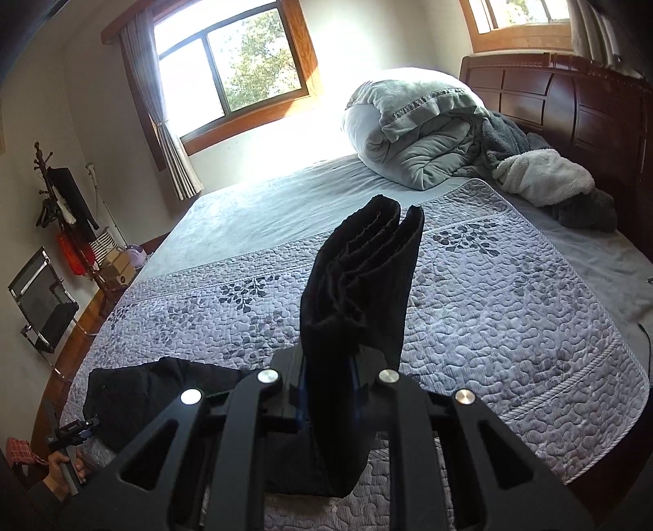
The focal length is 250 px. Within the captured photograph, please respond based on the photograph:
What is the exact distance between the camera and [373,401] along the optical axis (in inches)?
2.76

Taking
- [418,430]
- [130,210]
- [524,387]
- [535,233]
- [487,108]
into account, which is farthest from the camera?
[130,210]

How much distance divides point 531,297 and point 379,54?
2.10 meters

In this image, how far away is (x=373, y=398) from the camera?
0.234 feet

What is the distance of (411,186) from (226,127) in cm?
171.1

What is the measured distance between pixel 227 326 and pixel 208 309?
4.62 inches

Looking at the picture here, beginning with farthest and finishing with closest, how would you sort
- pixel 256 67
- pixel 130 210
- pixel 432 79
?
pixel 130 210, pixel 256 67, pixel 432 79

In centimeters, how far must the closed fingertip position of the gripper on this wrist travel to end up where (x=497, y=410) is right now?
31.7

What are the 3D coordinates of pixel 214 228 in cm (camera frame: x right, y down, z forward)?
(-54.2, -18.1, 109.6)

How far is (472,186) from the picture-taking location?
26.15 inches

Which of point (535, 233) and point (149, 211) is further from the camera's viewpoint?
point (149, 211)

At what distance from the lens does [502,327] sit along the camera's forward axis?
342 millimetres

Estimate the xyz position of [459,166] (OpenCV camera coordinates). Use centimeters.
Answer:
(51.5, -39.6, 83.0)

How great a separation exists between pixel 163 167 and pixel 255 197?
1.45 m

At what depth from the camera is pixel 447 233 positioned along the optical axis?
1.927 ft

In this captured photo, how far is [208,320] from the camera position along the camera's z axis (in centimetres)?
57.3

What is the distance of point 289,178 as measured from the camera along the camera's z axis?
134.1 cm

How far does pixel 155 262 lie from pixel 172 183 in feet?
4.05

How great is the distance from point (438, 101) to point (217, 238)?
3.442 ft

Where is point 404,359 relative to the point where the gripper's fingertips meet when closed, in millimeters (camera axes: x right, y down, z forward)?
(119, 111, 236)

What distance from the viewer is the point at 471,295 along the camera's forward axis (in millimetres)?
421

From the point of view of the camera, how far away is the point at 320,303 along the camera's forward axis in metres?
0.11

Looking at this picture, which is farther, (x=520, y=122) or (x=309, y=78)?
(x=309, y=78)

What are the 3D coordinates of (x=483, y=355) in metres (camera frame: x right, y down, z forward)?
(0.242, 0.139, 0.319)

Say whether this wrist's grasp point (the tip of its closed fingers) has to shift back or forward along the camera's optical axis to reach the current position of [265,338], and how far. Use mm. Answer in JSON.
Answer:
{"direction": "forward", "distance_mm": 354}

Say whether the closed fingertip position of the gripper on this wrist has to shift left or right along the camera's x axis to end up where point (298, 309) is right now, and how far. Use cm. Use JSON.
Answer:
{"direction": "left", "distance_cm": 6.6}

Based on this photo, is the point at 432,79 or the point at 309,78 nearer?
the point at 432,79
